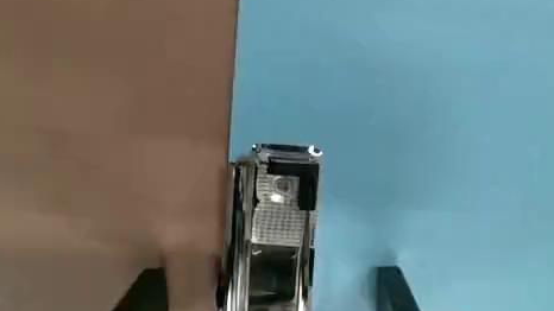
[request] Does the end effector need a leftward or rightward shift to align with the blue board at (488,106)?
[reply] right
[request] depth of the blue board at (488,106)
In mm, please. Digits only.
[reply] 145
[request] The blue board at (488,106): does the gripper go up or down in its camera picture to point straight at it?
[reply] up
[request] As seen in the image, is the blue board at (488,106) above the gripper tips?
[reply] yes
